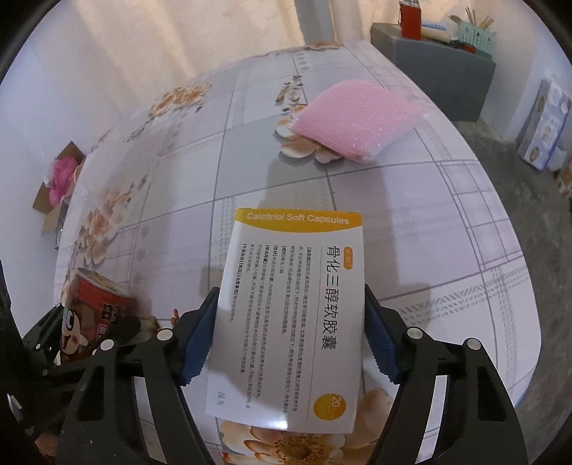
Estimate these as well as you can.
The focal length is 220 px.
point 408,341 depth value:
67 millimetres.
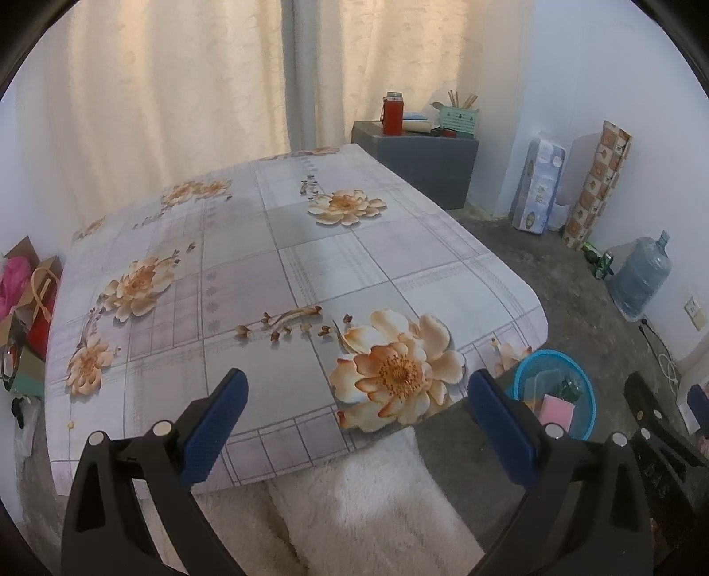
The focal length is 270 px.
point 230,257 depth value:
301 millimetres.
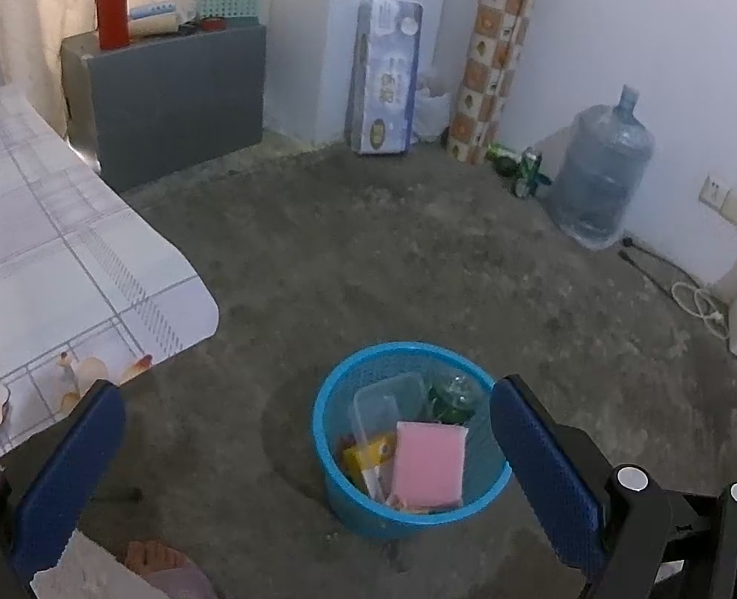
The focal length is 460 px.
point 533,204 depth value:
1381 millimetres.
